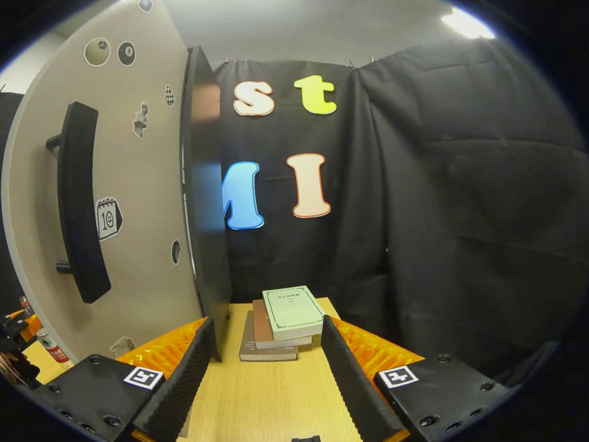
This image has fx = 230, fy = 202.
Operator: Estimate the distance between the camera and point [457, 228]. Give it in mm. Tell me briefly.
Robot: Its depth is about 615 millimeters.
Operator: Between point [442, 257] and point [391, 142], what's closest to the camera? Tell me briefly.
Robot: point [442, 257]
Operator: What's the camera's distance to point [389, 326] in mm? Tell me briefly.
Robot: It's 780 millimeters away.
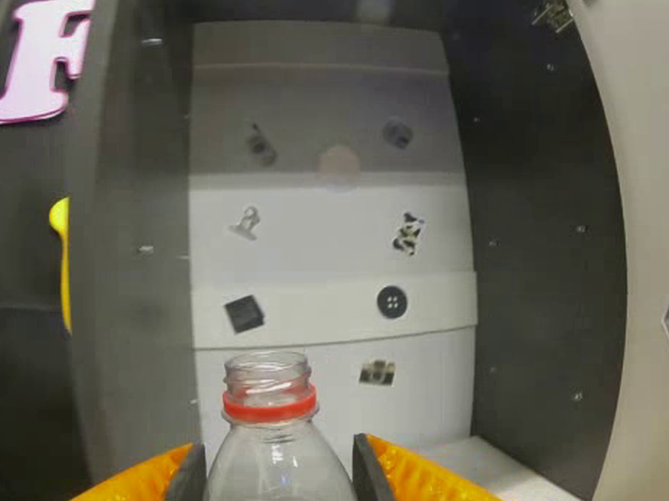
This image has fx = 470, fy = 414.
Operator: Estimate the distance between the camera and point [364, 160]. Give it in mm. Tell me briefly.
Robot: Its depth is about 578 millimeters.
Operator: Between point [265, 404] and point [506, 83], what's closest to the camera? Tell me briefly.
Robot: point [265, 404]
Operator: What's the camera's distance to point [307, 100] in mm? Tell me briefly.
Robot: It's 569 millimeters away.
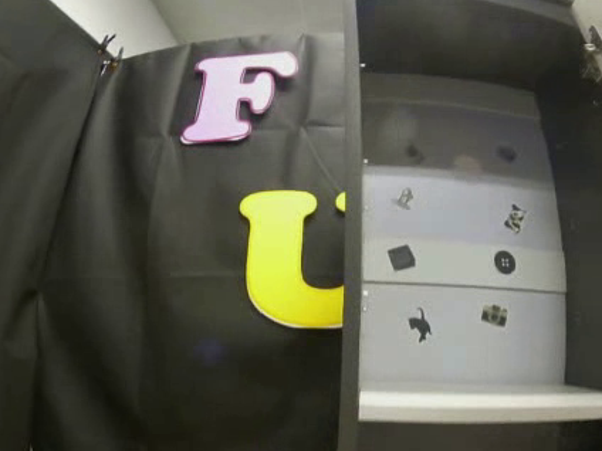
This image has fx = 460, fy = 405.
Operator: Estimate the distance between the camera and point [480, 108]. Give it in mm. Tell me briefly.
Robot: Its depth is about 804 millimeters.
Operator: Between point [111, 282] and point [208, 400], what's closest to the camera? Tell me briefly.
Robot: point [208, 400]
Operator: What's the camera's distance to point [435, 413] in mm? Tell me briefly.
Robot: It's 359 millimeters away.
